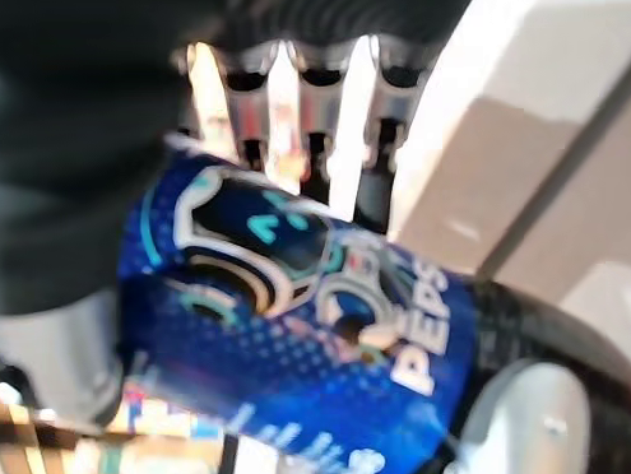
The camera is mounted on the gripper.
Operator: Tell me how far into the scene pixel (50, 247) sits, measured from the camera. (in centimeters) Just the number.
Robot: 5.6
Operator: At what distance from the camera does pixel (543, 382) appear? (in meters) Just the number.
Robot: 0.110
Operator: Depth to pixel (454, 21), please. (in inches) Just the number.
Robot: 3.8
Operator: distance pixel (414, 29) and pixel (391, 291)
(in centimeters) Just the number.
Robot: 6.3
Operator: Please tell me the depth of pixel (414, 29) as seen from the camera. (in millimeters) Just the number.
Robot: 95
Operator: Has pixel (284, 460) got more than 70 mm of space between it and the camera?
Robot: Yes
